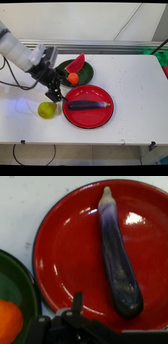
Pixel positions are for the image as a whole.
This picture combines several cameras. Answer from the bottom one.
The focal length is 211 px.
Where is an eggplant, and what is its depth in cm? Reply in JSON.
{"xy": [118, 263], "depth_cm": 28.7}
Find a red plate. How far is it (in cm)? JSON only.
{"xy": [66, 263], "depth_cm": 33.0}
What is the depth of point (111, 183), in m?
0.335
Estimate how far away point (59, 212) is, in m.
0.333
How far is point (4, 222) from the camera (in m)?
0.366
